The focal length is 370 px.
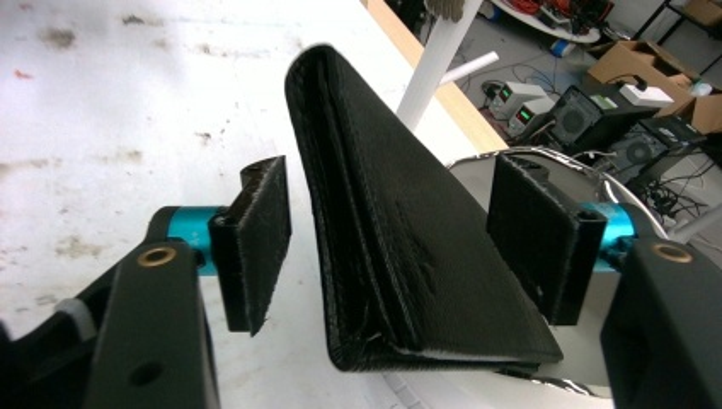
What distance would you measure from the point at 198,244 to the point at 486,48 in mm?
2499

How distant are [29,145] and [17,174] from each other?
2.5cm

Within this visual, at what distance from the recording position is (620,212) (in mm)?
79

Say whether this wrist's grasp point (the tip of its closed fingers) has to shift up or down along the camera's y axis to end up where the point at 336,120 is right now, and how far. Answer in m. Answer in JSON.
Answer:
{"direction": "up", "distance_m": 0.027}

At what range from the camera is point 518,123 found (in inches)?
62.54

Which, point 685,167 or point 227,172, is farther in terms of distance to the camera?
point 685,167

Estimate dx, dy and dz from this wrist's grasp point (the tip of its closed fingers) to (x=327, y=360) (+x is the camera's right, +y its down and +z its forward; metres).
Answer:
(-0.027, 0.080, 0.093)

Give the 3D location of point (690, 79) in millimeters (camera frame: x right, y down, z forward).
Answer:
(1770, -669, 1976)

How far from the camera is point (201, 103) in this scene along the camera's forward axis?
1.001ft

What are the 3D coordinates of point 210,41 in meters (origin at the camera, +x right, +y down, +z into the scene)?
(-0.147, -0.159, 0.361)

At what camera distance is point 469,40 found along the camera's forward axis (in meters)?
2.25

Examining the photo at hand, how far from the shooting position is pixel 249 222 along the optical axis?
0.08 m

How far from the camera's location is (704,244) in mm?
1506

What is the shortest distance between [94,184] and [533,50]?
2764 millimetres

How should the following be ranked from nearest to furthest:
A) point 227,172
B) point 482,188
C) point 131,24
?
1. point 482,188
2. point 227,172
3. point 131,24

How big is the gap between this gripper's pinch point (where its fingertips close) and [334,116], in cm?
3.8

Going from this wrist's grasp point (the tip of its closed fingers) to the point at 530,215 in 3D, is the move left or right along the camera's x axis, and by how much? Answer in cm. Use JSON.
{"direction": "right", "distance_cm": 3.1}

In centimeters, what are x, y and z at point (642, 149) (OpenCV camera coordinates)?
(101.0, -19.6, 131.5)

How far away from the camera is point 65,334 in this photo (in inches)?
2.43

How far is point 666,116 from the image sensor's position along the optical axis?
1.39m

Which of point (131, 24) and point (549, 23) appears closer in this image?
point (131, 24)

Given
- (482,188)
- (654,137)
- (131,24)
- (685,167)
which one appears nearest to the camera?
(482,188)

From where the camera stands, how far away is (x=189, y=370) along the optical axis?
0.156ft

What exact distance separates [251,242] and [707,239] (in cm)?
207.8

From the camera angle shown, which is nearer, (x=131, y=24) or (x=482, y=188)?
(x=482, y=188)

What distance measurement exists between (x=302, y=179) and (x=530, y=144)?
146.2cm

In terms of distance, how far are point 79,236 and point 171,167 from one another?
0.230 feet
